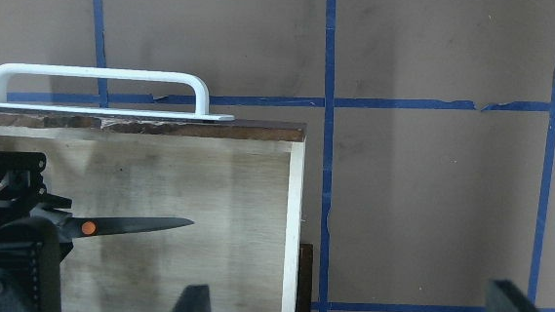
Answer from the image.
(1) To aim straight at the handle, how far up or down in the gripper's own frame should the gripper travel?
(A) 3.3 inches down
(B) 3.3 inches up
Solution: B
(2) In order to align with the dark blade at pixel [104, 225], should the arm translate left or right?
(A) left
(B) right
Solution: A
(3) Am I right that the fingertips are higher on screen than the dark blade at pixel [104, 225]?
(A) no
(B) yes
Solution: A
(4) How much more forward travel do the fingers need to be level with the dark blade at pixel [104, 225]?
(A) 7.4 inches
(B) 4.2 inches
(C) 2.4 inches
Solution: A
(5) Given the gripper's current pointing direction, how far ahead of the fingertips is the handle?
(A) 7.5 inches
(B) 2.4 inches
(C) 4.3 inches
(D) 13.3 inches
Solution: A
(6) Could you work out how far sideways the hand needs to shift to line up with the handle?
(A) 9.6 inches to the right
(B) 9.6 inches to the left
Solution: B
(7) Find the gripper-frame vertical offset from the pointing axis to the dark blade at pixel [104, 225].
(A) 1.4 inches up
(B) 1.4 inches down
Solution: B
